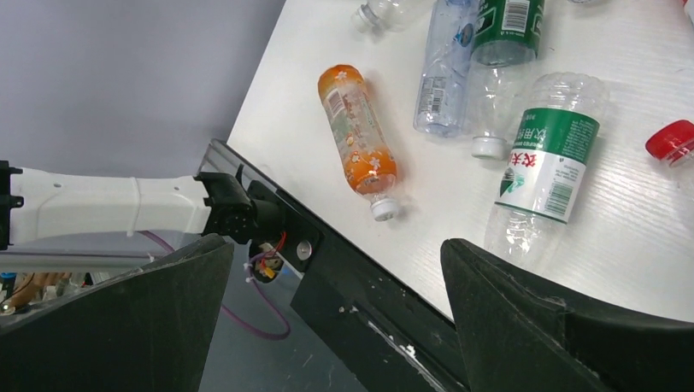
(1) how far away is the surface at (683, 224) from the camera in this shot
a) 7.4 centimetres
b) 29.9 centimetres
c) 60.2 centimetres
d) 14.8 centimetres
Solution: b
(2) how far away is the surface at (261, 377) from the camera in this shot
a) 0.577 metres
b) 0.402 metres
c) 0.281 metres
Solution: a
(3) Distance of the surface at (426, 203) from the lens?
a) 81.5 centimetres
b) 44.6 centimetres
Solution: b
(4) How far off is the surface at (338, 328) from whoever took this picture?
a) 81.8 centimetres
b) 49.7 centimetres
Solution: b
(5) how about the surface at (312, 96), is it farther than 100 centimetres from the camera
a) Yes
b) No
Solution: b
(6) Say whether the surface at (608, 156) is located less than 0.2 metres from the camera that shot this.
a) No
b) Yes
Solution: a
